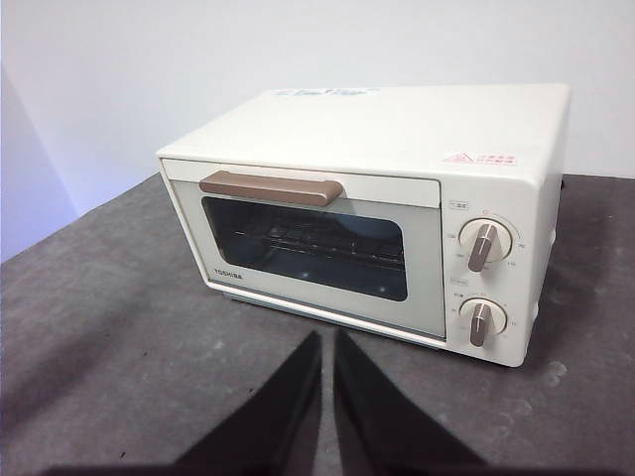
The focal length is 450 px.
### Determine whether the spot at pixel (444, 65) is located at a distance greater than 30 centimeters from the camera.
Yes

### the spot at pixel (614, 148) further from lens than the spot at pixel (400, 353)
Yes

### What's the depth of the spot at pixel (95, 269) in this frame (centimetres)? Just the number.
67.2

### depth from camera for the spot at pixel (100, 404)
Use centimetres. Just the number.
44.9

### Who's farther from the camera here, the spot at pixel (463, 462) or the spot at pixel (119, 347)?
spot at pixel (119, 347)

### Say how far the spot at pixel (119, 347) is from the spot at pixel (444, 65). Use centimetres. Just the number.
59.3

